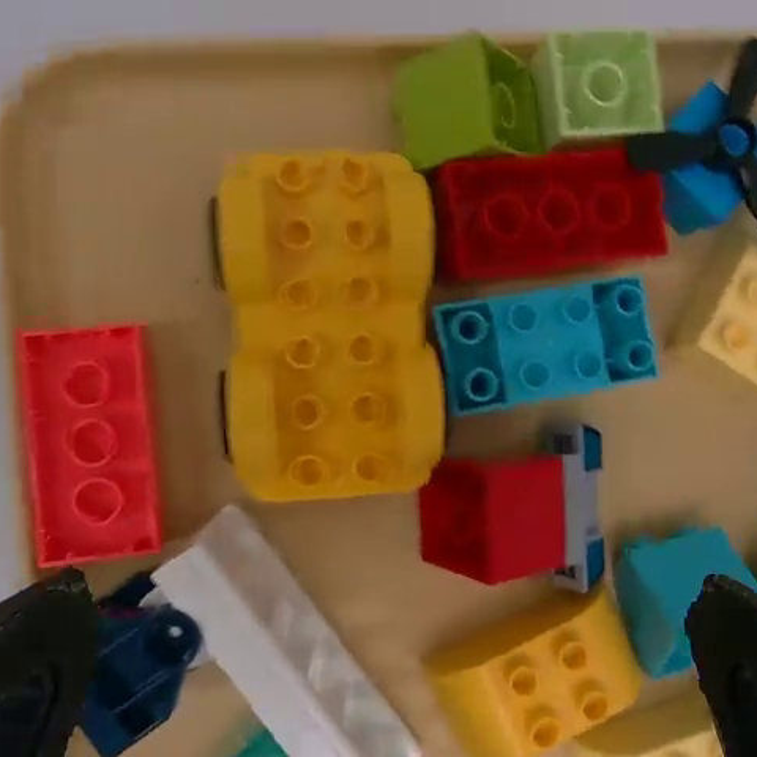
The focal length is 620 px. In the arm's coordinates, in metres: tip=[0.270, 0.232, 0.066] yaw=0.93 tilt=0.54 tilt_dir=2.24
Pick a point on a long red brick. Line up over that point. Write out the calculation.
Long red brick: pixel (552, 213)
Spot straight below the gripper: (342, 517)
Gap right in the picture ≈ 0.060 m
Gap up in the picture ≈ 0.090 m
Picture right, in the arm's axes = (cos(yaw), sin(yaw)) = (cos(0.93), sin(0.93)) = (0.598, 0.802)
Picture up, in the arm's axes = (-sin(yaw), cos(yaw)) = (-0.802, 0.598)
Move = gap right · picture right + gap up · picture up = 0.060 · (0.598, 0.802) + 0.090 · (-0.802, 0.598) = (-0.036, 0.102) m
New position = tip + move = (0.270, 0.232) + (-0.036, 0.102) = (0.234, 0.334) m
Distance to move = √((-0.036)² + 0.102²) = 0.108 m
Already lined up (within 0.02 m)? 0.108 ≥ 0.02, so no
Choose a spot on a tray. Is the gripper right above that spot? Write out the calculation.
Tray: pixel (106, 158)
Spot straight below the gripper: (342, 517)
Gap right in the picture ≈ -0.071 m
Gap up in the picture ≈ 0.108 m
Picture right, in the arm's axes = (cos(yaw), sin(yaw)) = (cos(0.93), sin(0.93)) = (0.598, 0.802)
Picture up, in the arm's axes = (-sin(yaw), cos(yaw)) = (-0.802, 0.598)
Move = gap right · picture right + gap up · picture up = -0.071 · (0.598, 0.802) + 0.108 · (-0.802, 0.598) = (-0.129, 0.008) m
New position = tip + move = (0.270, 0.232) + (-0.129, 0.008) = (0.141, 0.240) m
Distance to move = √((-0.129)² + 0.008²) = 0.129 m
Lined up (within 0.02 m)? 0.129 ≥ 0.02, so no
